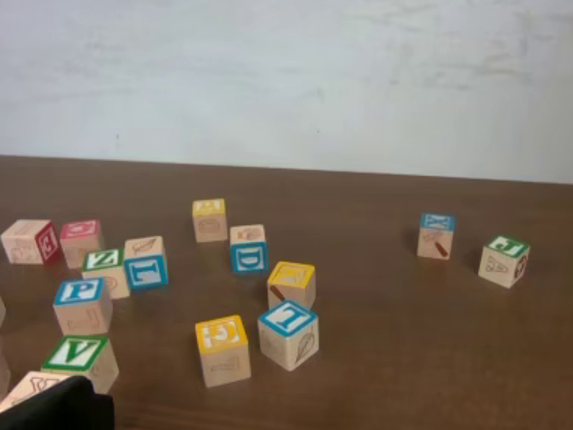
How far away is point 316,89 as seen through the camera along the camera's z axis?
593mm

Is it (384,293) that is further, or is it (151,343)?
(384,293)

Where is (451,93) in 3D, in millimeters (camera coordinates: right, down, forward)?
(196, -143, 563)

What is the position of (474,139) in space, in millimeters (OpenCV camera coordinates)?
(232, -94, 582)

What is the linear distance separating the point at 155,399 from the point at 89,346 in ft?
0.176

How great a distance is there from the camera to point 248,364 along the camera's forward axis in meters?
0.325

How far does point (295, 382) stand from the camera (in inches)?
12.83

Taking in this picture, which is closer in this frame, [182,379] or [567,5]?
[182,379]

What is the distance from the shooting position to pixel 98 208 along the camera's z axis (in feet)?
1.852

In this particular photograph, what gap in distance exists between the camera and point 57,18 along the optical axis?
614mm

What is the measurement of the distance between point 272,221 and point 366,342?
0.202 m

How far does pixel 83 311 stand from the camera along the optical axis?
0.367 metres

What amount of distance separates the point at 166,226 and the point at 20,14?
331 millimetres

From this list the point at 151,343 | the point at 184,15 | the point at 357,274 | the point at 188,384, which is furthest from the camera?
the point at 184,15

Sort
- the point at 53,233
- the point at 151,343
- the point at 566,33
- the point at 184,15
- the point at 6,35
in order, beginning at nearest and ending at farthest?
the point at 151,343
the point at 53,233
the point at 566,33
the point at 184,15
the point at 6,35

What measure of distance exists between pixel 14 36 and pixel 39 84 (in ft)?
0.197

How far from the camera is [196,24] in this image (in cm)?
58.5

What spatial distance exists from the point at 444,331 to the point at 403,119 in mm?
308

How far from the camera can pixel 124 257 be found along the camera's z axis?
1.359 ft

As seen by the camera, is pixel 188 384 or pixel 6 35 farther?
pixel 6 35

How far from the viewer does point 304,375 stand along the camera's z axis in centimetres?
33.1

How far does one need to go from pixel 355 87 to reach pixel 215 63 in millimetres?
171

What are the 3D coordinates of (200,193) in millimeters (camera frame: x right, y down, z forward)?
(-99, -25, 593)
